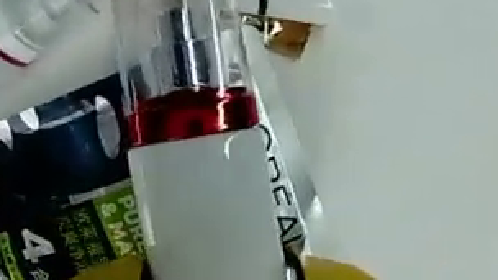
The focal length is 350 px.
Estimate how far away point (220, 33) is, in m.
0.10
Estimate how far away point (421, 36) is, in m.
0.13
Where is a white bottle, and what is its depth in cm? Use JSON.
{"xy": [199, 140], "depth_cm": 9.1}
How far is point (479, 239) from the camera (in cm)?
12.2
